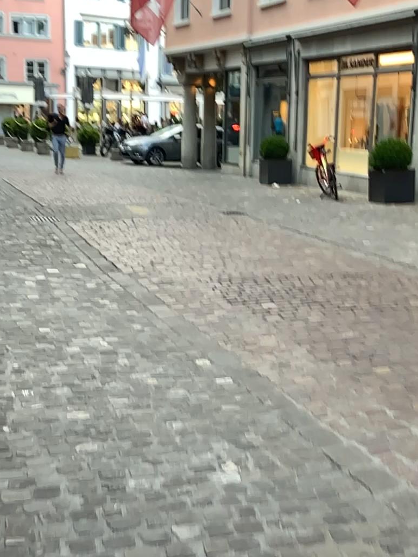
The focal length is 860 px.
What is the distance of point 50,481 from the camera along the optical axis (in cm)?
315

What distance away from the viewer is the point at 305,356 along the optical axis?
4.89m

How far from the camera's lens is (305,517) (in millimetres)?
2884

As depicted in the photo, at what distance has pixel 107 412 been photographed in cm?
395

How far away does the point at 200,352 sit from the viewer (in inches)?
196

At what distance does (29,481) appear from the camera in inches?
124

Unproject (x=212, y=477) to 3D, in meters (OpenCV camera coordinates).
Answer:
(0.01, 0.76, 3.24)

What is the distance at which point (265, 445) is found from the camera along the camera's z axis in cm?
359

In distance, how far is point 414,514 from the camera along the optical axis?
2905 millimetres

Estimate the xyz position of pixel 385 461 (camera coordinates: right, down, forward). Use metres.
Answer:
(0.71, 0.74, 3.39)

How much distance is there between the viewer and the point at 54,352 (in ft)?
16.1
